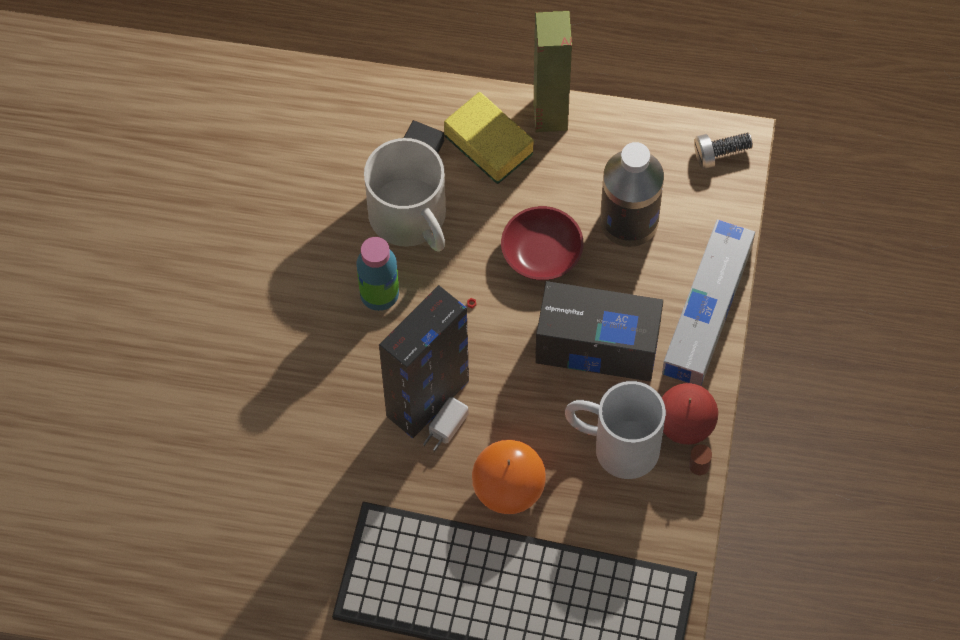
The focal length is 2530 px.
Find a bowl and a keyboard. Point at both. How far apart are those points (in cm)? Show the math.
Bowl: pixel (542, 243), depth ≈ 279.9 cm
Keyboard: pixel (501, 585), depth ≈ 261.6 cm
Difference in the image plane ≈ 36.2 cm
Depth difference = 279.9 − 261.6 = 18.3 cm
Straight-line distance = √(difference in the image plane² + depth difference²) = √(36.2² + 18.3²) = 40.6 cm
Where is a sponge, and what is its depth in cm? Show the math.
Location: (488, 137)
Opposite edges: (458, 110), (519, 165)
Size in the image = √((519 − 458)² + (165 − 110)²) = 82 px
Real size ≈ 9.3 cm
Distance = focal length × real size ÷ size in the image = 2530 × 9.3 ÷ 82 = 286.9 cm
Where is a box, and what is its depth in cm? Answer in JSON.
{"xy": [425, 361], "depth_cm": 257.1}
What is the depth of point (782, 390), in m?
3.709
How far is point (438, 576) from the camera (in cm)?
262.4
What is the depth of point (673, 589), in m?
2.614
